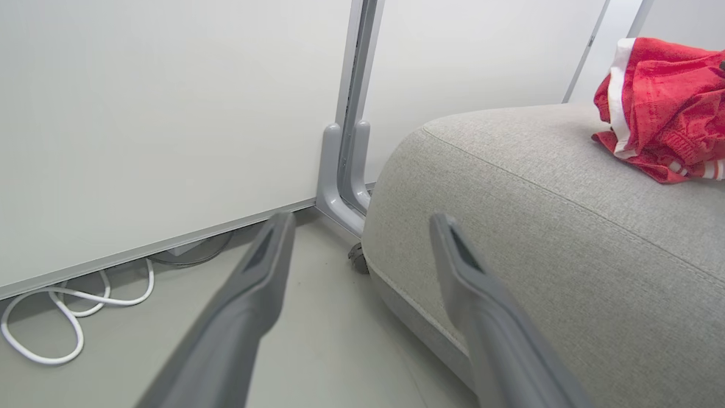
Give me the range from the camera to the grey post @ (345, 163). roughly 77.3 centimeters
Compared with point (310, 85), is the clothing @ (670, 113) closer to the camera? yes
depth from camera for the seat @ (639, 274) roughly 28.3 centimeters
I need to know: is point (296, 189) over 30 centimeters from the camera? yes
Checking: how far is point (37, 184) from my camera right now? roughly 42.6 centimeters
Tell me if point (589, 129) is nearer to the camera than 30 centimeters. no
